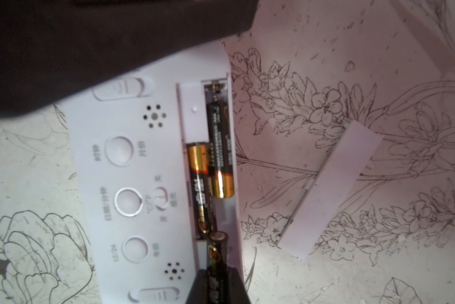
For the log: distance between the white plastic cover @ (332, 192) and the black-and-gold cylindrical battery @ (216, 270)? About 10 cm.
